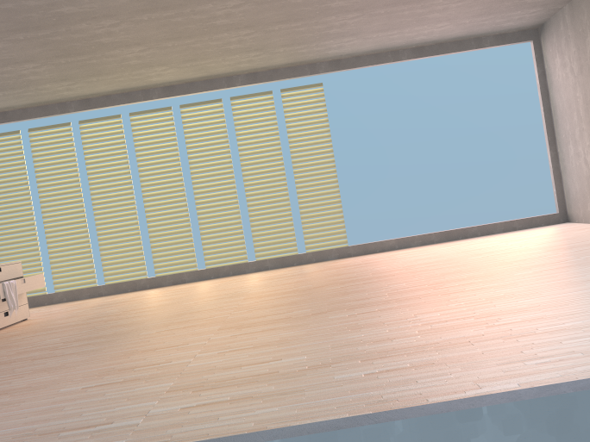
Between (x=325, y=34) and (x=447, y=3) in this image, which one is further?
(x=325, y=34)

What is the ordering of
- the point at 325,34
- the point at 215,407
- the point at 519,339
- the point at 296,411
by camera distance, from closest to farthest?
1. the point at 296,411
2. the point at 215,407
3. the point at 519,339
4. the point at 325,34

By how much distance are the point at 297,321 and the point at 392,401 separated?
2.22m

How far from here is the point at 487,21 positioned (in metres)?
8.60

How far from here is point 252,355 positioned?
12.5 ft

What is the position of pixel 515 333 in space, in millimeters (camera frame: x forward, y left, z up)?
(3288, -958, -488)

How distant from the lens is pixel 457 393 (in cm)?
248

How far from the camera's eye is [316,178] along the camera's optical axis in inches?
379

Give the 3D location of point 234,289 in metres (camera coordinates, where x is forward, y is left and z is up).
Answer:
(7.61, 0.60, -0.68)

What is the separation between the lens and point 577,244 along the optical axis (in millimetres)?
6633

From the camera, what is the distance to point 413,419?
182cm

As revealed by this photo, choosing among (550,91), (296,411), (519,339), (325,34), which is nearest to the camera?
(296,411)

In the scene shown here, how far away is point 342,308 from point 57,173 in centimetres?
586

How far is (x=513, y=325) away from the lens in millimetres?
3467

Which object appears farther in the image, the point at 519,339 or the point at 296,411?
the point at 519,339

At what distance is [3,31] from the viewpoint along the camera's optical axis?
6.25 metres

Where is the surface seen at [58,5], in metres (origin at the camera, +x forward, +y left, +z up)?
(5.79, 1.76, 1.61)

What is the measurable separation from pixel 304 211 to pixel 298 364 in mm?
6276

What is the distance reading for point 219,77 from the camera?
9531 millimetres

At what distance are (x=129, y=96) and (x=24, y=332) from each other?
3.81 meters

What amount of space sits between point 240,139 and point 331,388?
7031 mm

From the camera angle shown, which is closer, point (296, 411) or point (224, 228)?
point (296, 411)

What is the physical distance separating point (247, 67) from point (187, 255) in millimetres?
2455
